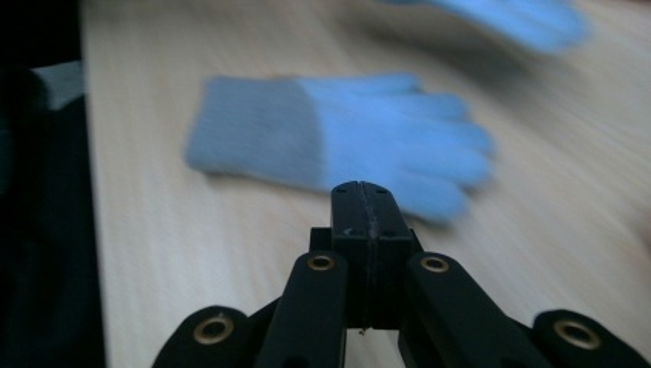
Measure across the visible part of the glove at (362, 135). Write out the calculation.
Physical size ≈ 14.2 cm
Endpoints: (203, 101), (489, 162)
Size in the image = sqrt((489 - 203)^2 + (162 - 101)^2) = 292 px
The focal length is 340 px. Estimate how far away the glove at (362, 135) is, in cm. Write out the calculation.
Depth = focal length * physical size / size in the image = 340 * 14.2 / 292 = 16.5 cm
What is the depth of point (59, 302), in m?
0.14
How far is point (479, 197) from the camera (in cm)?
13.6
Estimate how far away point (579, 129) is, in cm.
14.9
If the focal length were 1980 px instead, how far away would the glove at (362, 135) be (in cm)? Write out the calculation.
Depth = focal length * physical size / size in the image = 1980 * 14.2 / 292 = 96.3 cm
